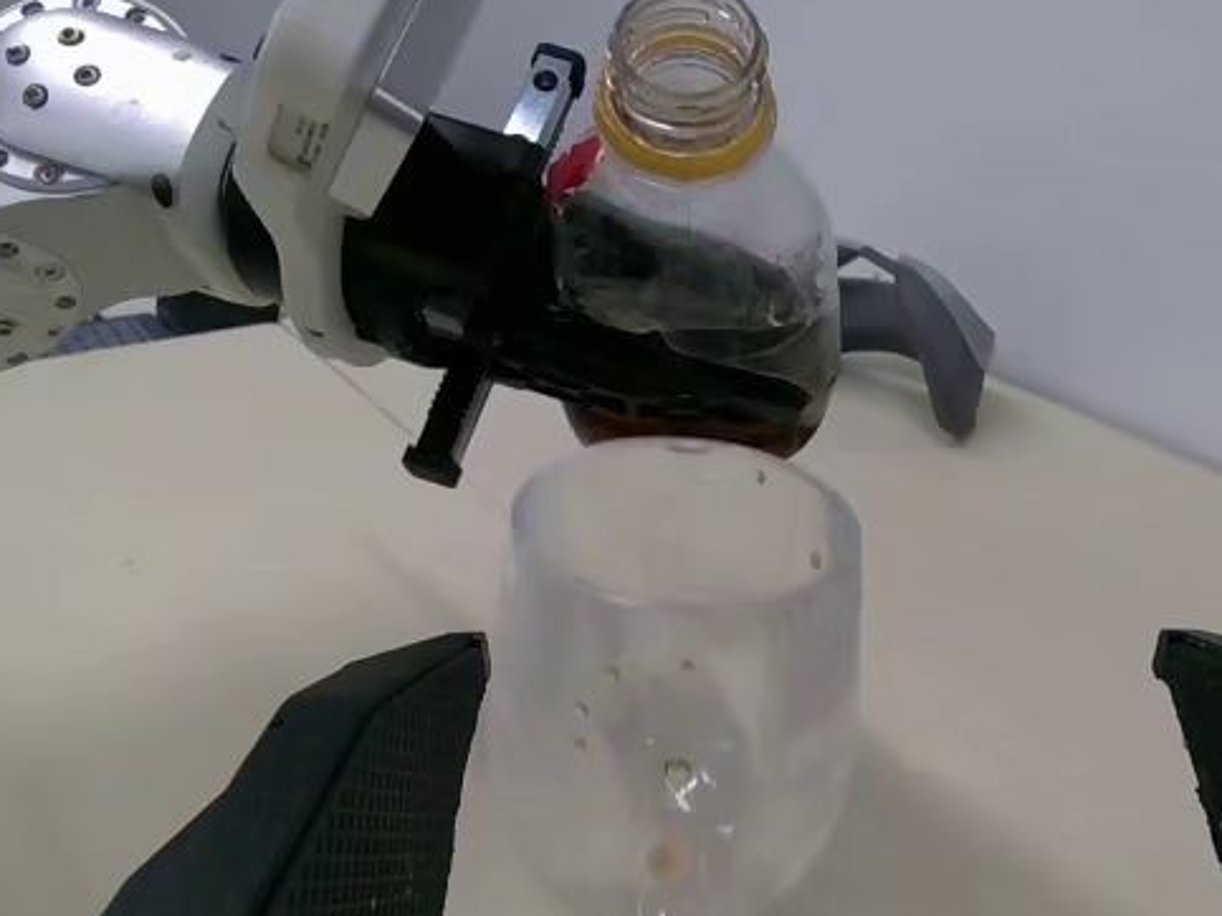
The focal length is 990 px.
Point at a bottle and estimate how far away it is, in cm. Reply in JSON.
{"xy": [694, 234], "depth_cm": 19.0}
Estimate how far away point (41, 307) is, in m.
0.247
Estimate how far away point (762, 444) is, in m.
0.240
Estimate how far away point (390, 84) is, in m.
0.173
